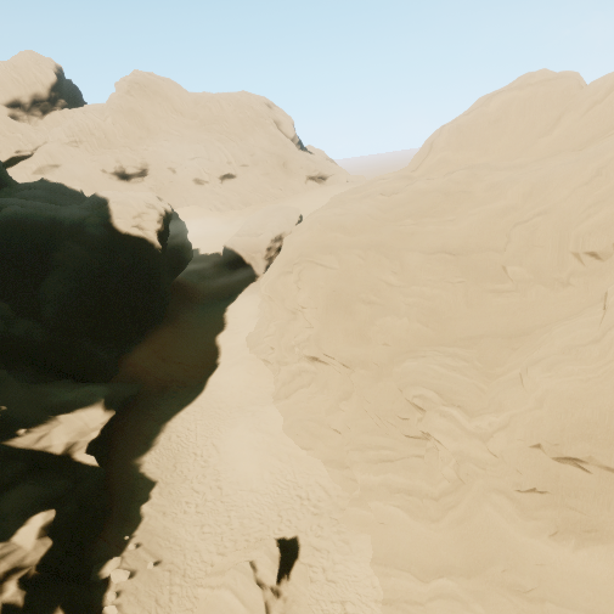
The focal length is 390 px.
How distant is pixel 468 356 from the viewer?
14424 mm

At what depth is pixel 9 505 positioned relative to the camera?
51.1 ft

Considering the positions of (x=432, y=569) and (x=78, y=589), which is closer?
(x=432, y=569)

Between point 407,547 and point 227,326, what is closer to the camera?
point 407,547

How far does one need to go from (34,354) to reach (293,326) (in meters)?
19.8

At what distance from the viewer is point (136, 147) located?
72675 mm

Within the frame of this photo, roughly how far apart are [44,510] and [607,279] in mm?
22567

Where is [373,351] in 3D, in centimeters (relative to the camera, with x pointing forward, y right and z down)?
(1707, 302, 201)

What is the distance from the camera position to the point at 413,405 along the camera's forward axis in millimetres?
14219

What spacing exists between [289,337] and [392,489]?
10.2m

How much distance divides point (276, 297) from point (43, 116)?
275 ft

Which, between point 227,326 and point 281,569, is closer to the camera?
point 281,569

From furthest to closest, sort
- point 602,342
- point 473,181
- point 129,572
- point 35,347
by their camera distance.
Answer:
point 35,347
point 473,181
point 129,572
point 602,342

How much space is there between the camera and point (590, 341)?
10274mm

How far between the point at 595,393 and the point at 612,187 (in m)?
7.35

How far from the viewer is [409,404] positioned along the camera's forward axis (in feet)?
48.2

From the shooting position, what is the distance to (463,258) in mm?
16405

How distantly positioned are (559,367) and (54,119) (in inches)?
3803

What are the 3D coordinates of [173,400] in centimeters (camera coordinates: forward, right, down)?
(2762, -923, 657)

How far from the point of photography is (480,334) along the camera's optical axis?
14.7 m

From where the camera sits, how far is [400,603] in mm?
12427

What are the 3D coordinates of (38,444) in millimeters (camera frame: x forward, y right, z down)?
(18933, -12546, 6485)

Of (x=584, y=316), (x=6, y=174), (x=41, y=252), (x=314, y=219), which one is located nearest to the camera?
(x=584, y=316)
